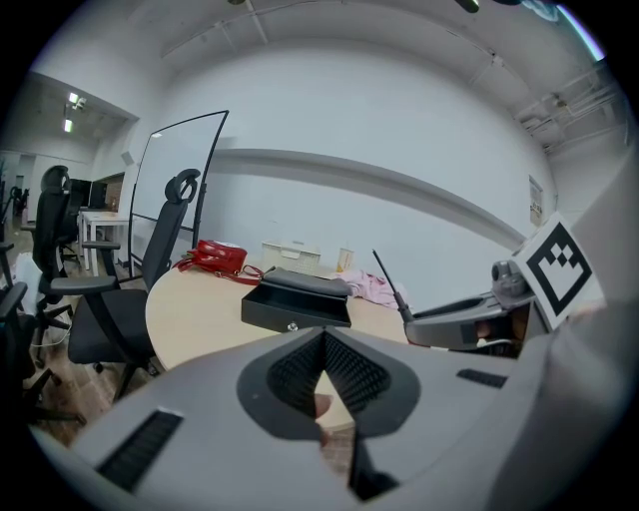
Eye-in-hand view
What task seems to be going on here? Someone seems to be using hand-held grippers to handle items on a table, perhaps the black box.
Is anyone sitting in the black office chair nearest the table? No, it's empty.
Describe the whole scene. A wide-angle view from a gripper shows a light wooden table with a black box, a red bag, a pale box and a pink cloth on it. Another gripper device with a black-and-white square marker is at the right. Black office chairs and a whiteboard stand at the left, in a room with white walls.
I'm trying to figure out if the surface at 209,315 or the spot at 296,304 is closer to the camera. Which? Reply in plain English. The nearer to the camera, of the surface at 209,315 and the spot at 296,304, is the surface at 209,315.
